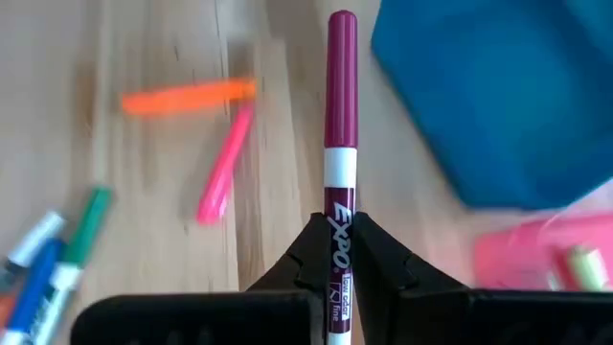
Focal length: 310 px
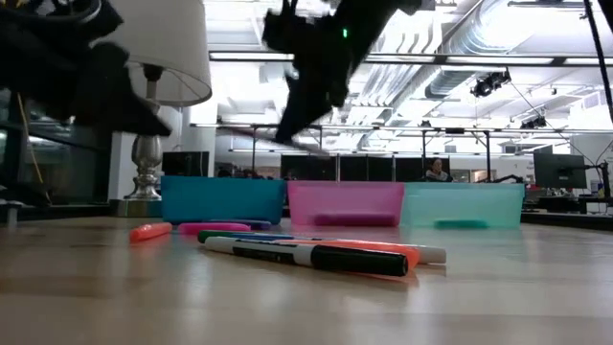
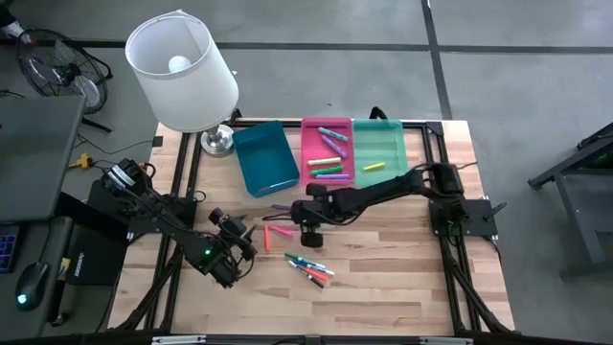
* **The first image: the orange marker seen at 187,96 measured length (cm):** 9
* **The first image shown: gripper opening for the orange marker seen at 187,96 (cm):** 2
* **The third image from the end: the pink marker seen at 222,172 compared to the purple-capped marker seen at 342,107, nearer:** purple-capped marker
